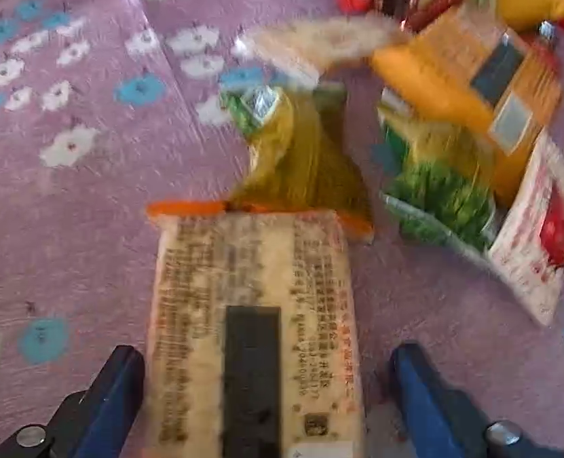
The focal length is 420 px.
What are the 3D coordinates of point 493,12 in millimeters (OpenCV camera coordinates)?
(119, -122, 191)

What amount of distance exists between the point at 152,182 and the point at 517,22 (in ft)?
0.723

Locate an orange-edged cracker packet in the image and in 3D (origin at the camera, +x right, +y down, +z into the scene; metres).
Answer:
(256, 401), at (-0.006, 0.042, 0.096)

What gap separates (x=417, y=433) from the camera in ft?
0.298

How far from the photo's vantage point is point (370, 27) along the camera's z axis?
197 millimetres

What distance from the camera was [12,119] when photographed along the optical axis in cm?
17.8

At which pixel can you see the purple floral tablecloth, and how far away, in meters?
(49, 123), 0.174 meters

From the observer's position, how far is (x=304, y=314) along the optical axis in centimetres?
10.8

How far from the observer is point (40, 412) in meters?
0.108

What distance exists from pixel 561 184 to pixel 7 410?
0.226 metres

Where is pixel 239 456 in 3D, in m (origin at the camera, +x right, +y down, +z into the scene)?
(-0.010, 0.053, 0.088)

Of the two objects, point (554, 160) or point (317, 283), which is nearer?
point (317, 283)

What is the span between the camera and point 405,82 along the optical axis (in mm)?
149

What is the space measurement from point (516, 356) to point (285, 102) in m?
0.119

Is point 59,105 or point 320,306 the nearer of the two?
point 320,306

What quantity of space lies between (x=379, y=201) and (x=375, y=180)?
0.41 inches

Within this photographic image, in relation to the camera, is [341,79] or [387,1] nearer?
[341,79]

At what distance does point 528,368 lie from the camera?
0.119 metres

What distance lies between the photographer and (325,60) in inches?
6.30
